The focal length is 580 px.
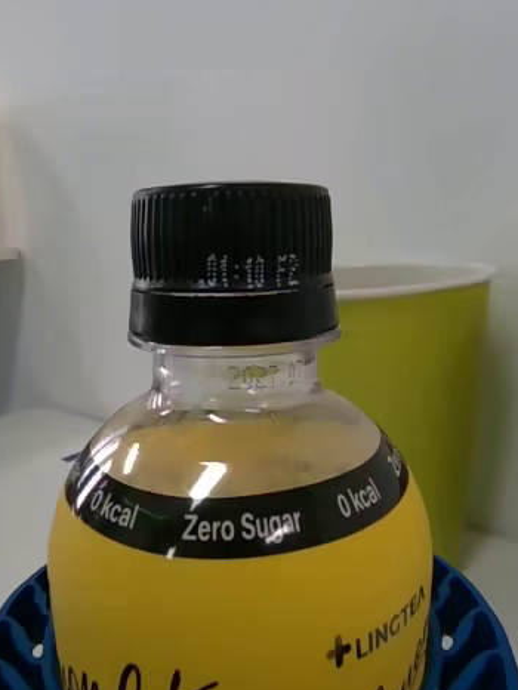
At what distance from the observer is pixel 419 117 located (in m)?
0.451

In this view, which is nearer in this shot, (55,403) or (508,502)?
(508,502)

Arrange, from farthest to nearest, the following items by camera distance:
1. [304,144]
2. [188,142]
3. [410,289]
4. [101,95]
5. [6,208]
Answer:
[6,208], [101,95], [188,142], [304,144], [410,289]

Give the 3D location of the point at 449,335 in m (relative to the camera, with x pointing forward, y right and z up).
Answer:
(0.347, 0.113, 0.006)

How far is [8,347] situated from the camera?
1.011 meters

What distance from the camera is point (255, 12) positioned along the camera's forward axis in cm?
52.9

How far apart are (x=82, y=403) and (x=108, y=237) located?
28.1 cm

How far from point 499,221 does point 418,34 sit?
15.2 centimetres

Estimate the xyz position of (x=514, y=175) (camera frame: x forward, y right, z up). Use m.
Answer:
(0.416, 0.181, 0.120)

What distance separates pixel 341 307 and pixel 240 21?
14.03 inches

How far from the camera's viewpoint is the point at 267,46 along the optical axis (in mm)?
529

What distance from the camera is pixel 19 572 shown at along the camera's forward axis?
0.479m

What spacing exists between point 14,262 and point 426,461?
30.53 inches

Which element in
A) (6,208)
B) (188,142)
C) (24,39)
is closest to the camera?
(188,142)

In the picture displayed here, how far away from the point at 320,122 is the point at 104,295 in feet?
1.351

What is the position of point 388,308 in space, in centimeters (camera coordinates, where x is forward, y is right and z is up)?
(32.8, 7.2, 2.0)

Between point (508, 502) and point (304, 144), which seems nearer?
point (508, 502)

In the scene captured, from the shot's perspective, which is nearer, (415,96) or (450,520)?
(450,520)

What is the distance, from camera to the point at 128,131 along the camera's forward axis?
684mm

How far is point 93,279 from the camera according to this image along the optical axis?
80.3 centimetres

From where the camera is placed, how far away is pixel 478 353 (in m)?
0.378

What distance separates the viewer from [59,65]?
2.426 ft

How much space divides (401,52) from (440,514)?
343 mm
